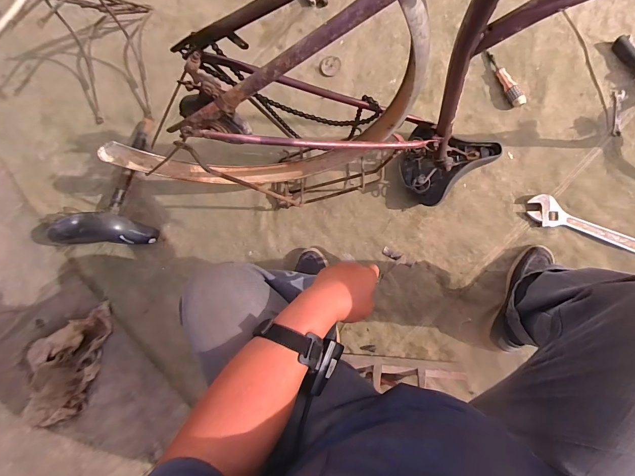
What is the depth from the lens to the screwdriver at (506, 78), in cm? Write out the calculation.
Opposite edges: (486, 52), (523, 105)
Real size parallel to the image plane ≈ 16.8 cm
Apparent size = √((523 − 486)² + (105 − 52)²) = 65 px
Focal length ≈ 330 px
Depth = focal length × real size ÷ apparent size = 330 × 16.8 ÷ 65 = 85.3 cm
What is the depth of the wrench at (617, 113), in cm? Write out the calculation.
Opposite edges: (618, 90), (618, 136)
Real size parallel to the image plane ≈ 11.9 cm
Apparent size = 136 − 90 = 46 px
Depth = focal length × real size ÷ apparent size = 330 × 11.9 ÷ 46 = 85.4 cm
